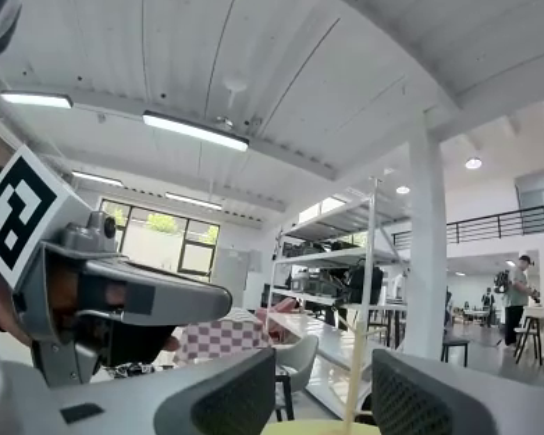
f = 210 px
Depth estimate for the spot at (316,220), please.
Roughly 221cm.

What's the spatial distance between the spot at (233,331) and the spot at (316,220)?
It's about 136cm.

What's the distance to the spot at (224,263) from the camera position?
It's 540cm away.

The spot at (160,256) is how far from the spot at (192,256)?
Around 85cm, point to point.

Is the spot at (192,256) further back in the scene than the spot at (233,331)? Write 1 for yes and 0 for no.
1

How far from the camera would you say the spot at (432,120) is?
It's 153cm away.

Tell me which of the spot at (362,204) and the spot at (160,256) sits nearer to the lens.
The spot at (362,204) is in front.

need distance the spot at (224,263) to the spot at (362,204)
roughly 445cm

